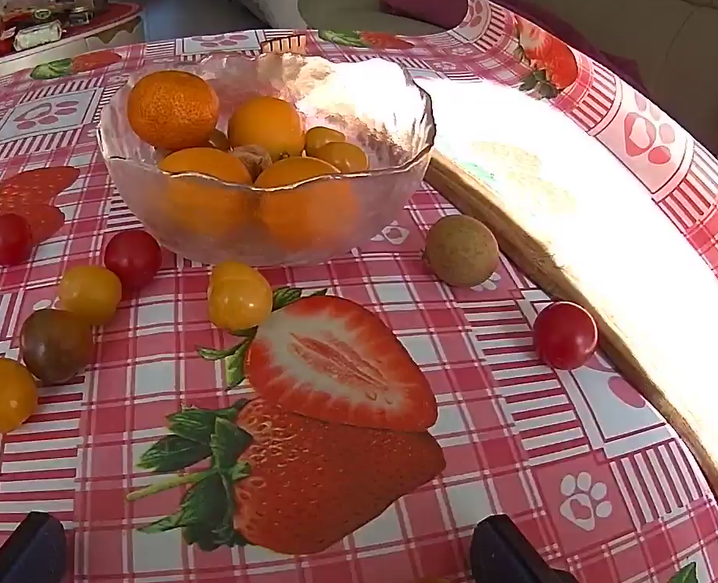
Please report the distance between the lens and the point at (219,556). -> The camera is separated from the point at (219,556) by 96mm.
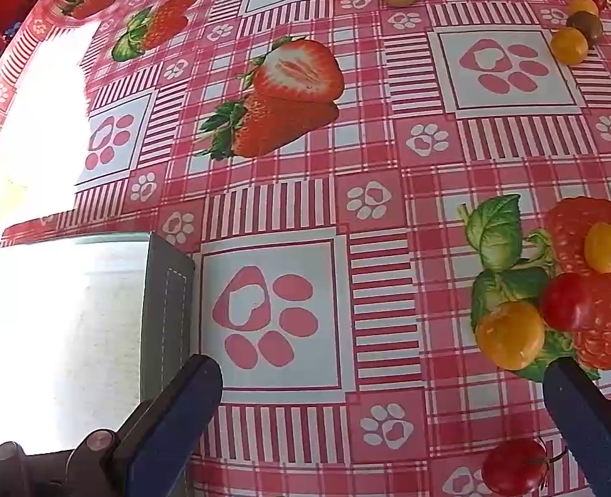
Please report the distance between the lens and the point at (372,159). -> The camera is separated from the point at (372,159) by 169mm.
